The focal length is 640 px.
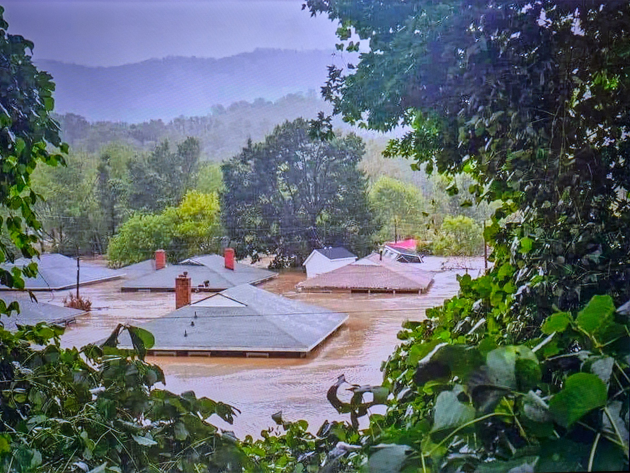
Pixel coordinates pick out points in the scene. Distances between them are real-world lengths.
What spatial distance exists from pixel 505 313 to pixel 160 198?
2.69ft

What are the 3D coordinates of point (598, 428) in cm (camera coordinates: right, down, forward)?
(52, 35, 118)

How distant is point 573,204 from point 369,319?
20.1 inches

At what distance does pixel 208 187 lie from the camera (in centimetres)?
146

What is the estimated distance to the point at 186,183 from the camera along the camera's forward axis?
1.46 metres

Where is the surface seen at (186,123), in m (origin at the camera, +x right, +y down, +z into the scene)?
(-0.29, -0.26, 1.45)

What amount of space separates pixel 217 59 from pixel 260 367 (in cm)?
70

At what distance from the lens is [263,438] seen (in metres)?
1.44

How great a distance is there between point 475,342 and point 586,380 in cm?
31

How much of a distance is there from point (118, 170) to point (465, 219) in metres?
0.80

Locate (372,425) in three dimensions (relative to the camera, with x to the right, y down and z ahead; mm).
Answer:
(130, 425, 1441)

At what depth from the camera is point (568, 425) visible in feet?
3.78

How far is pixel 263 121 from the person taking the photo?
144cm

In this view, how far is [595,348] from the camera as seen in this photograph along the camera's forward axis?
4.02 feet

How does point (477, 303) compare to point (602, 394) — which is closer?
point (602, 394)

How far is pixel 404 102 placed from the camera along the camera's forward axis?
139cm

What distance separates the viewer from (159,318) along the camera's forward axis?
1444 mm

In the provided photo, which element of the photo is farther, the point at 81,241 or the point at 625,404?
the point at 81,241

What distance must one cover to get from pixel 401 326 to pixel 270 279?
1.04 feet

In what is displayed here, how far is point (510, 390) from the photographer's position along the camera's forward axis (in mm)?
1152
